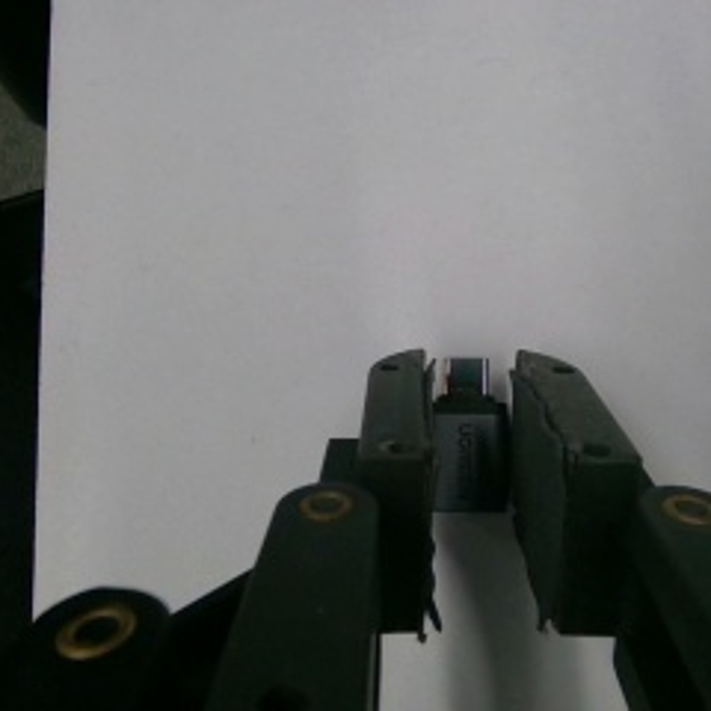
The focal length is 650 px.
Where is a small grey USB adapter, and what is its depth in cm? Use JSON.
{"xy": [469, 416], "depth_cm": 8.8}
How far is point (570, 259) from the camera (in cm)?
12.5
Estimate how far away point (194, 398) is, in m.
0.128
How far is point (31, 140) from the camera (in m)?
1.001
